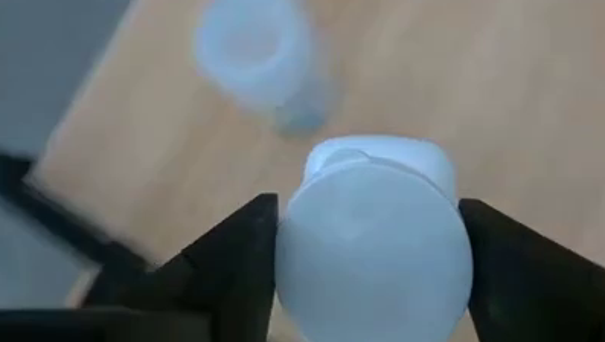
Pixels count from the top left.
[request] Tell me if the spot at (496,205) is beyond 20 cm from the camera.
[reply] yep
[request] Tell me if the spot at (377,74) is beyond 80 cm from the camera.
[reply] nope
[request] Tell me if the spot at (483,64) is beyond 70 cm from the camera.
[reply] nope
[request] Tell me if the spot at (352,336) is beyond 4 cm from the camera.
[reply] yep
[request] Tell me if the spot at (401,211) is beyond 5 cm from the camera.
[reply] yep
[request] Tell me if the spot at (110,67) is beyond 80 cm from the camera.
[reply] nope
